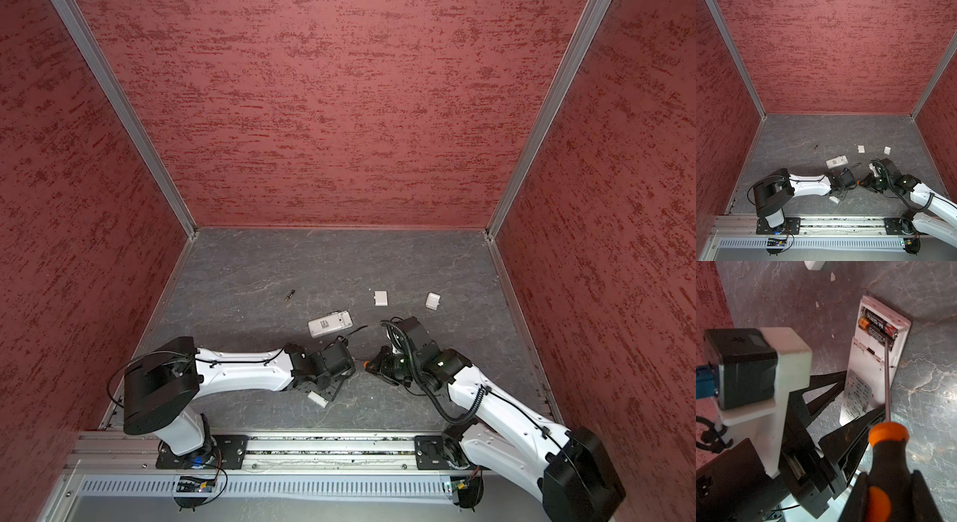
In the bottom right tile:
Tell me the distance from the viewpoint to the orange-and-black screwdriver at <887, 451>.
Maybe 0.088 m.

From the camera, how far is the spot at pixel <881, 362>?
0.175 m.

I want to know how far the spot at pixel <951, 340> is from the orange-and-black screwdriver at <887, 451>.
roughly 0.093 m

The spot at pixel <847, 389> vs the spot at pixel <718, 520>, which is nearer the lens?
The spot at pixel <718, 520>, it seems.

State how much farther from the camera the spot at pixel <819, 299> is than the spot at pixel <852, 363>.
The gap is 0.044 m.

